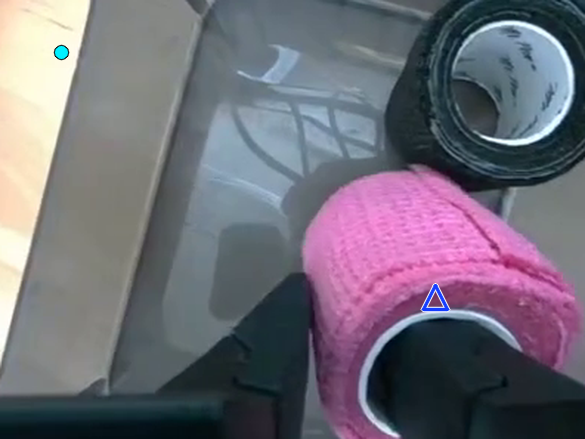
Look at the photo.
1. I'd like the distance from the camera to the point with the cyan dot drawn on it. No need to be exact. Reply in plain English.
Maybe 180 millimetres.
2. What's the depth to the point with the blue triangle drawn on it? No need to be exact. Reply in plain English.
79 millimetres.
